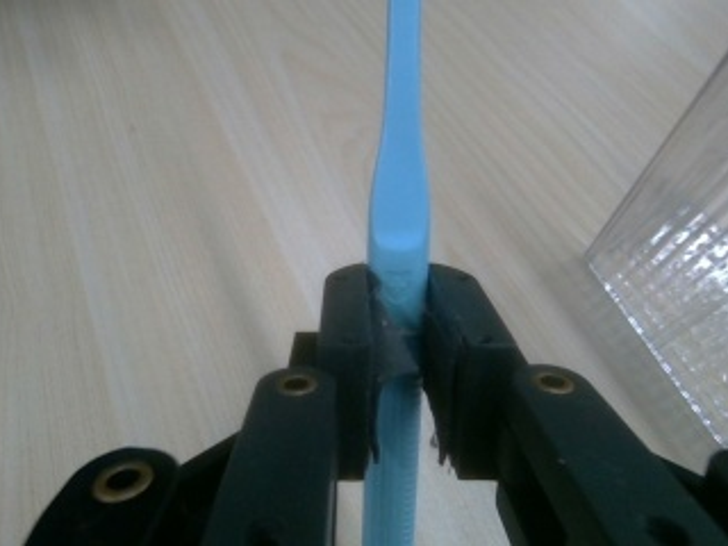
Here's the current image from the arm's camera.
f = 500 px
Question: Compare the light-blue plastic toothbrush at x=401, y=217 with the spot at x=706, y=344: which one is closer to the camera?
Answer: The light-blue plastic toothbrush at x=401, y=217, by the look of it.

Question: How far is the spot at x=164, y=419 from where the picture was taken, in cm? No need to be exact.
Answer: Estimated at 18 cm.

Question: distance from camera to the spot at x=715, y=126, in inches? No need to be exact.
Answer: It's roughly 6 in from the lens.

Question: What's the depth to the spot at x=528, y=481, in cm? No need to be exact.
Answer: Close to 7 cm.

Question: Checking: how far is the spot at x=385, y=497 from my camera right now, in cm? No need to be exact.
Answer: The depth is 10 cm.

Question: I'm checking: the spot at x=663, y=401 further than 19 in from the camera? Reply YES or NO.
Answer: NO

